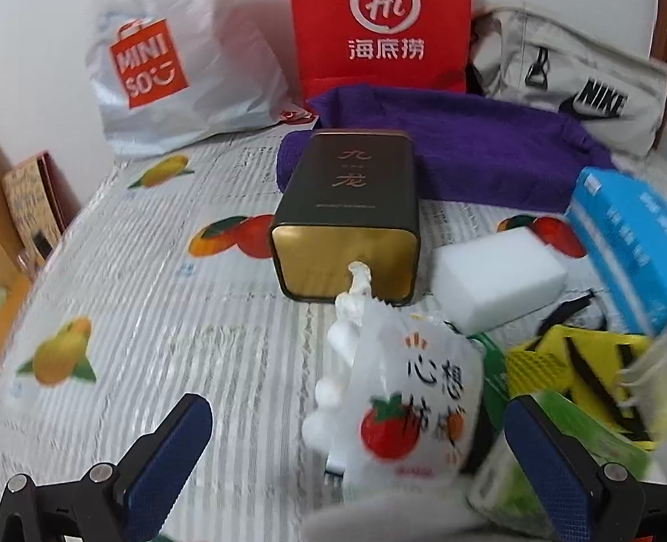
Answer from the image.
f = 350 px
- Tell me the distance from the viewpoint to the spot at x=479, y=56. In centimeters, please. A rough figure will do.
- around 40 centimeters
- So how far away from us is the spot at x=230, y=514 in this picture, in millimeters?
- around 130 millimeters
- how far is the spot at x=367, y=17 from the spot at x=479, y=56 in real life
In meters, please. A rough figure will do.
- around 0.17 meters
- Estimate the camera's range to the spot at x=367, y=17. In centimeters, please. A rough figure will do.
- around 35 centimeters
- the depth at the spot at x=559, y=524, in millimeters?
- around 57 millimeters
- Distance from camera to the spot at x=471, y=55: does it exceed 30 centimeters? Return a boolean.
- true
